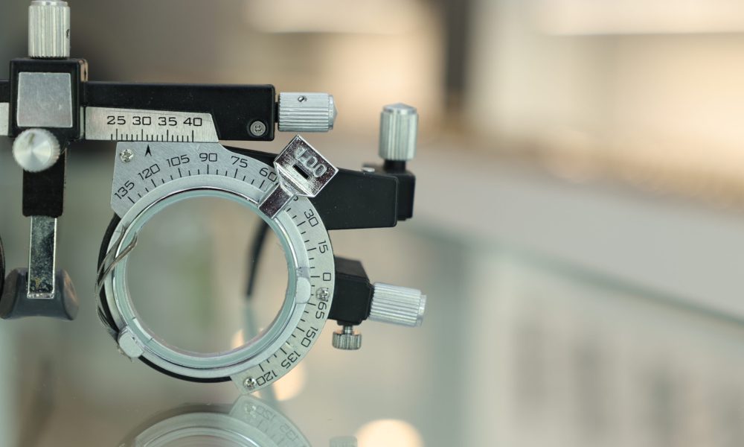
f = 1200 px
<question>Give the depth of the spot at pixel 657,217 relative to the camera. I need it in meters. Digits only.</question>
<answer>0.365</answer>
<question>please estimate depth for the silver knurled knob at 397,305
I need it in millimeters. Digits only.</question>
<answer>244</answer>
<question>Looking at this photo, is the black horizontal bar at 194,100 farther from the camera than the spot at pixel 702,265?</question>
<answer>Nope</answer>
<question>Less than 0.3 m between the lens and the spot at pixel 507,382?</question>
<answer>Yep</answer>
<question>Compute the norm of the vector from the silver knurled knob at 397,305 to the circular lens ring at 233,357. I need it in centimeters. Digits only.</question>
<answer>3.5</answer>
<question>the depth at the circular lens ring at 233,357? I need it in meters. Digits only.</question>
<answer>0.236</answer>
